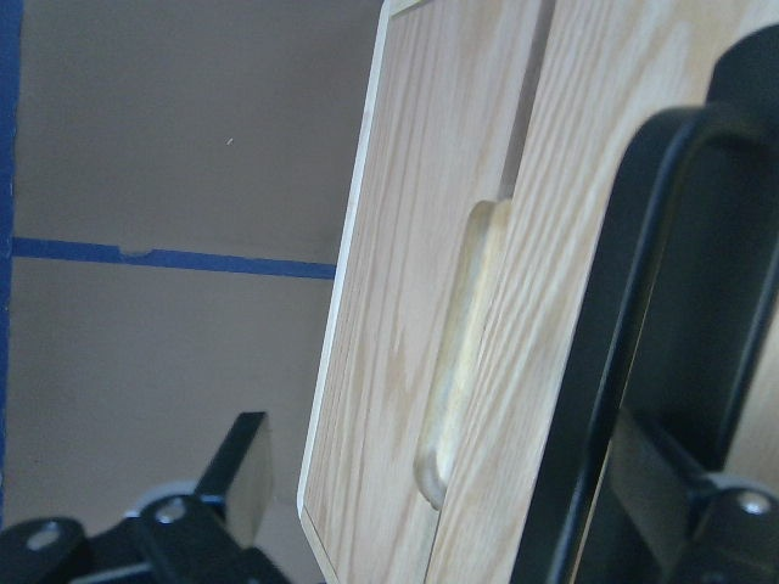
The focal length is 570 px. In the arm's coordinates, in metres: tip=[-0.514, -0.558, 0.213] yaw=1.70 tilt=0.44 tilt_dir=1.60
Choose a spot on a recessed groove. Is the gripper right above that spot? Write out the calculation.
Recessed groove: at (469, 342)
Going straight down, the gripper lands at: (275, 277)
Offset right in the picture ≈ 0.042 m
Offset up in the picture ≈ 0.002 m
Picture right, in the arm's axes = (cos(yaw), sin(yaw)) = (cos(1.70), sin(1.70)) = (-0.129, 0.992)
Picture up, in the arm's axes = (-sin(yaw), cos(yaw)) = (-0.992, -0.129)
Move = offset right × picture right + offset up × picture up = 0.042 × (-0.129, 0.992) + 0.002 × (-0.992, -0.129) = (-0.007, 0.041) m
Target = tip + move = (-0.514, -0.558) + (-0.007, 0.041) = (-0.521, -0.517) m
Length of the move = √((-0.007)² + 0.041²) = 0.042 m
Lined up (within 0.02 m)? 0.042 ≥ 0.02, so no
